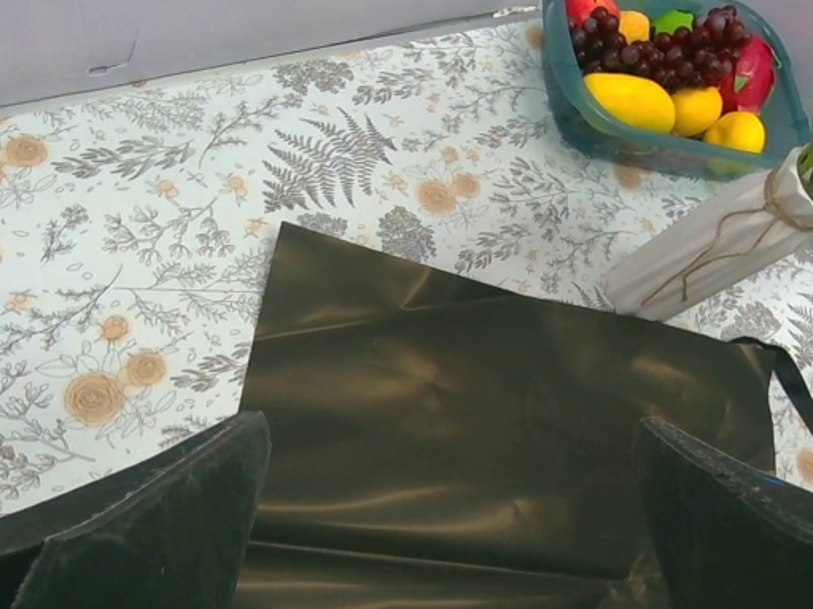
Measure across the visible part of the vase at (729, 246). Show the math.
Physical size ≈ 7.5 cm
Opposite edges: (705, 202), (746, 276)
Apparent size = sqrt((746 - 705)^2 + (276 - 202)^2) = 85 px
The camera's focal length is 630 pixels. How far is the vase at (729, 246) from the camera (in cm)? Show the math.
Depth = focal length * physical size / apparent size = 630 * 7.5 / 85 = 55.6 cm
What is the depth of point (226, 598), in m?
0.126
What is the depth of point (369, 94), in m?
0.642
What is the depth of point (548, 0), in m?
0.688
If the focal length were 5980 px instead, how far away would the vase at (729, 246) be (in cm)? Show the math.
Depth = focal length * physical size / apparent size = 5980 * 7.5 / 85 = 527.6 cm
